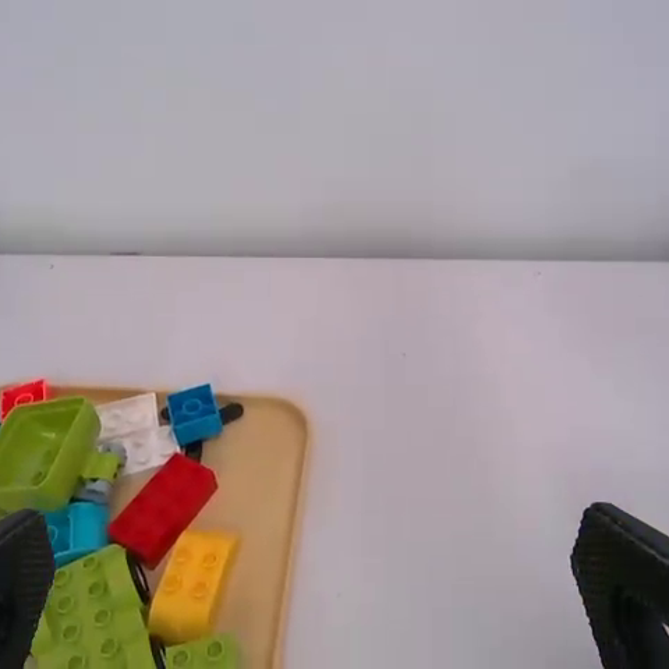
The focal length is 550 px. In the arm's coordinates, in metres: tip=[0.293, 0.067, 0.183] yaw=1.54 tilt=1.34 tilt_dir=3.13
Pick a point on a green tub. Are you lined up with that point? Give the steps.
Green tub: at (34, 459)
Going straight down, the gripper lands: below the image
Gap right in the image ≈ -0.197 m
Gap up in the image ≈ 0.173 m
Image right, in the arm's axes = (cos(yaw), sin(yaw)) = (cos(1.54), sin(1.54)) = (0.031, 1.000)
Image up, in the arm's axes = (-sin(yaw), cos(yaw)) = (-1.000, 0.031)
Move = gap right × image right + gap up × image up = -0.197 × (0.031, 1.000) + 0.173 × (-1.000, 0.031) = (-0.179, -0.192) m
Goal = tip + move = (0.293, 0.067) + (-0.179, -0.192) = (0.114, -0.125) m
Distance to move = √((-0.179)² + (-0.192)²) = 0.262 m
Lined up (within 0.02 m)? 0.262 ≥ 0.02, so no
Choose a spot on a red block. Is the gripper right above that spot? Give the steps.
Red block: at (163, 509)
Going straight down, the gripper lands: below the image
Gap right in the image ≈ -0.105 m
Gap up in the image ≈ 0.136 m
Image right, in the arm's axes = (cos(yaw), sin(yaw)) = (cos(1.54), sin(1.54)) = (0.031, 1.000)
Image up, in the arm's axes = (-sin(yaw), cos(yaw)) = (-1.000, 0.031)
Move = gap right × image right + gap up × image up = -0.105 × (0.031, 1.000) + 0.136 × (-1.000, 0.031) = (-0.139, -0.101) m
Goal = tip + move = (0.293, 0.067) + (-0.139, -0.101) = (0.154, -0.034) m
Distance to move = √((-0.139)² + (-0.101)²) = 0.172 m
Lined up (within 0.02 m)? 0.172 ≥ 0.02, so no
